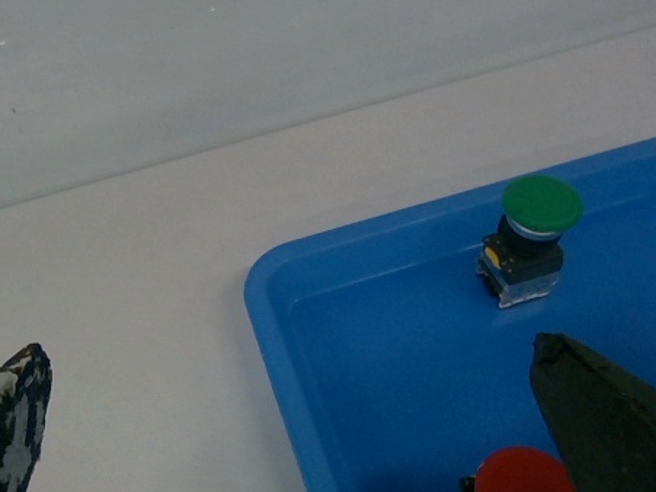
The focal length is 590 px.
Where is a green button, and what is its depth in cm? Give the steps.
Pixel: (543, 204)
Edge pixels: (504, 203), (582, 203)
Apparent size = 582 - 504 = 78 px
Actual size ~ 3.9 cm
Depth = focal length * actual size / apparent size = 590 * 3.9 / 78 = 29.5 cm
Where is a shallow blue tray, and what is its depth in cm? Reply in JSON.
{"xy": [397, 364], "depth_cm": 33.2}
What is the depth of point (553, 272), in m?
0.33
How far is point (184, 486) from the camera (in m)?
0.30
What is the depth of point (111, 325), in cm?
38.0
